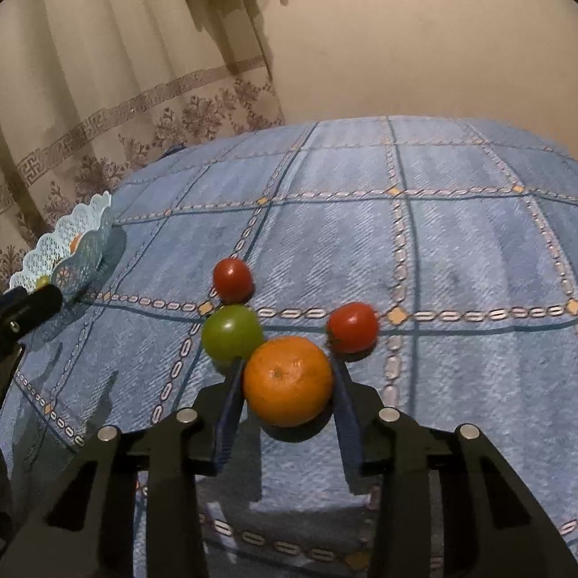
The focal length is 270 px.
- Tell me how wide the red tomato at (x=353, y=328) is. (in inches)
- It's about 1.0in across.
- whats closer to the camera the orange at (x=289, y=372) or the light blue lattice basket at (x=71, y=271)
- Looks like the orange.
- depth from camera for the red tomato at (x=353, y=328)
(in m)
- The red tomato at (x=353, y=328) sits about 0.128m away.
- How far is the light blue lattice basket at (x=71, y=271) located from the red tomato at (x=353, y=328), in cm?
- approx 25.6cm
